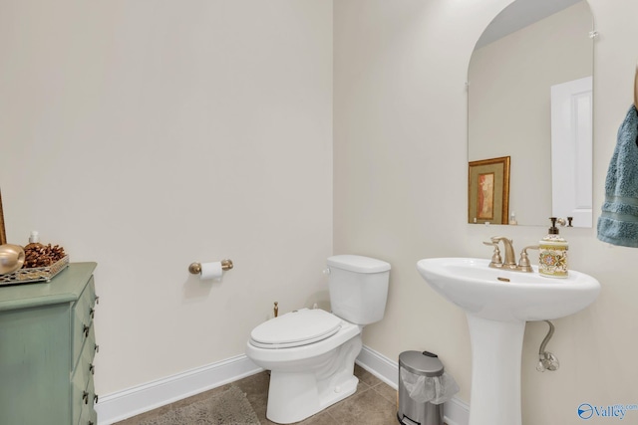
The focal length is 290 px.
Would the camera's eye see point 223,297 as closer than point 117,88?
No

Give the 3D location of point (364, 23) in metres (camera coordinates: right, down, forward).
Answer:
(0.31, -1.28, 1.98)

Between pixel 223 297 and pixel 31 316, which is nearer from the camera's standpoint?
pixel 31 316

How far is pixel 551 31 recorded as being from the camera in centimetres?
115

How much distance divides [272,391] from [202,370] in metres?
0.52

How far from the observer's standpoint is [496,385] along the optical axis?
1.09 meters

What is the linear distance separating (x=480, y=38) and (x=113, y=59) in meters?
1.81

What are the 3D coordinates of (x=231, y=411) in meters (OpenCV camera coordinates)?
(-0.47, 1.06, 1.56)

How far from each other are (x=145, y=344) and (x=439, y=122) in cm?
198

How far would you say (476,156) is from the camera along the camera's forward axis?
1.37 metres

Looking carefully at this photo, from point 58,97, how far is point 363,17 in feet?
5.99

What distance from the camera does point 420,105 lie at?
1.62 m

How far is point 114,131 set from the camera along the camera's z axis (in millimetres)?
1516

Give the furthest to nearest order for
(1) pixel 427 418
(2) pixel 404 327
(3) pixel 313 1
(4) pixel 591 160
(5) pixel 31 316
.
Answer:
(3) pixel 313 1 → (2) pixel 404 327 → (1) pixel 427 418 → (4) pixel 591 160 → (5) pixel 31 316

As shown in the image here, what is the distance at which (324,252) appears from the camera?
2264 millimetres

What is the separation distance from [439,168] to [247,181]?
1161 millimetres

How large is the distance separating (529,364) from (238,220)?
1.64 metres

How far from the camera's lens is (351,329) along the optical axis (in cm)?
165

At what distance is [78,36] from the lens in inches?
56.5

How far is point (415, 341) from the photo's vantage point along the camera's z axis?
65.1 inches

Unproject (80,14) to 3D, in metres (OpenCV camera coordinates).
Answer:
(-1.17, -0.97, 1.43)

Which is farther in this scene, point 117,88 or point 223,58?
point 223,58

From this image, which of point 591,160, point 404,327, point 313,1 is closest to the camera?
point 591,160
